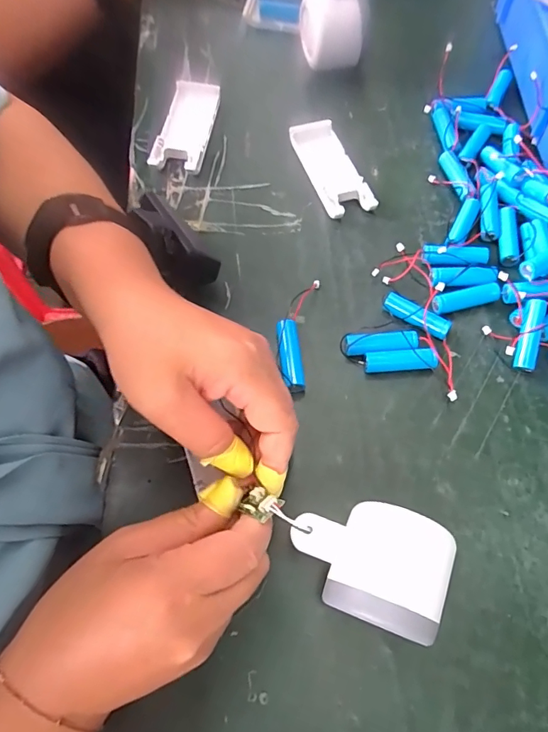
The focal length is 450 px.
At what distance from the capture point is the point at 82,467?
29.9 centimetres

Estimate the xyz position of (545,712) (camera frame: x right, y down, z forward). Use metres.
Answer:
(0.146, 0.186, 0.217)

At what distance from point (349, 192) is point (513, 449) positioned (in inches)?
9.27

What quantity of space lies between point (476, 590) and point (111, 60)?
24.88 inches

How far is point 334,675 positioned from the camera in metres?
0.23

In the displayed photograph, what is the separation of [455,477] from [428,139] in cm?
31.0

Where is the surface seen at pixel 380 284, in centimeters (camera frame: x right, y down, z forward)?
(8.5, -6.2, 34.2)

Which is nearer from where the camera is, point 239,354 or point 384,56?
point 239,354

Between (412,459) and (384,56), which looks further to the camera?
(384,56)

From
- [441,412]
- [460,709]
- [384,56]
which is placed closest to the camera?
[460,709]

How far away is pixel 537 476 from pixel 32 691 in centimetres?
28.8

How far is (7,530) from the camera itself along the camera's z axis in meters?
0.25

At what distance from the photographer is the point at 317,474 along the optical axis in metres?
0.28

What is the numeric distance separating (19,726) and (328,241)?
335 mm

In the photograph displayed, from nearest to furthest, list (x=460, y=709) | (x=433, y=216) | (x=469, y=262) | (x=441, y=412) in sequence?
(x=460, y=709) < (x=441, y=412) < (x=469, y=262) < (x=433, y=216)

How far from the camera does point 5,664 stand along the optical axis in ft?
0.68

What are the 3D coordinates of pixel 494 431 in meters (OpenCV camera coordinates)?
(0.151, 0.045, 0.285)

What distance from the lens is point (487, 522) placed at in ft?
0.86

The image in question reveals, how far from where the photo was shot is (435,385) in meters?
0.30

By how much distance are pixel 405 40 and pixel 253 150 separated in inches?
9.77

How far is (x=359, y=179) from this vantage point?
1.225ft

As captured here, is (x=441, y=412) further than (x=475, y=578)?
Yes

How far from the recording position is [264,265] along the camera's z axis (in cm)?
35.4
